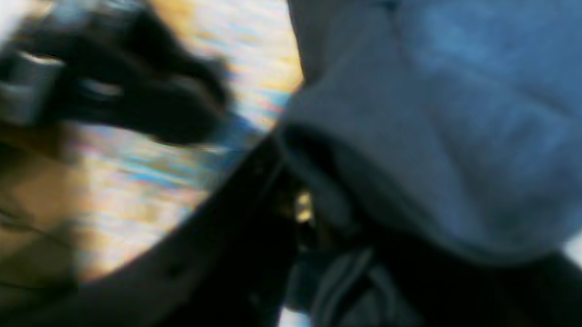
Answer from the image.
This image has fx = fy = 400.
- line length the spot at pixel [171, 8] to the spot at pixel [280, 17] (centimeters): 10.8
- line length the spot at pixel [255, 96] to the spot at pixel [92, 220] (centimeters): 15.1
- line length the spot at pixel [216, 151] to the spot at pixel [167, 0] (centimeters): 16.5
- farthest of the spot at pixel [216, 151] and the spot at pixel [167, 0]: spot at pixel [167, 0]
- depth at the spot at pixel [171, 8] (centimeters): 37.1
